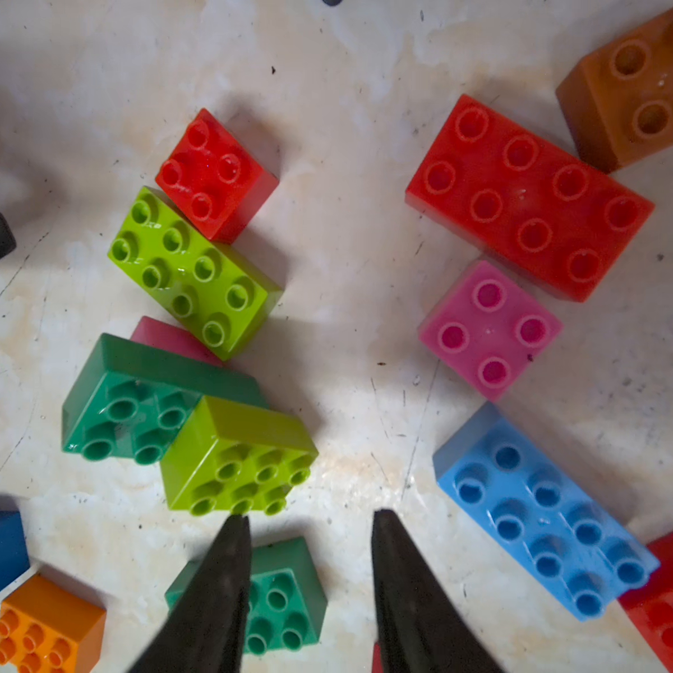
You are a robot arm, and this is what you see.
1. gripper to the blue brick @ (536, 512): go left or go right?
right
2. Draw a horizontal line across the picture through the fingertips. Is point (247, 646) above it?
no
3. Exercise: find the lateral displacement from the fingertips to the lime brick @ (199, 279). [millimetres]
left by 40
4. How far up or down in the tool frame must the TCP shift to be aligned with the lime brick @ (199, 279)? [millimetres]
up by 42
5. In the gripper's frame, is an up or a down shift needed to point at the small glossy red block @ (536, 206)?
up
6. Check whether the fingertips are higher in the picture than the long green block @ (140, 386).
no
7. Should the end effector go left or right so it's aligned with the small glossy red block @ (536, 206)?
right
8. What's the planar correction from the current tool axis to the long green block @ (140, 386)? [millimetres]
left by 53 and up by 20
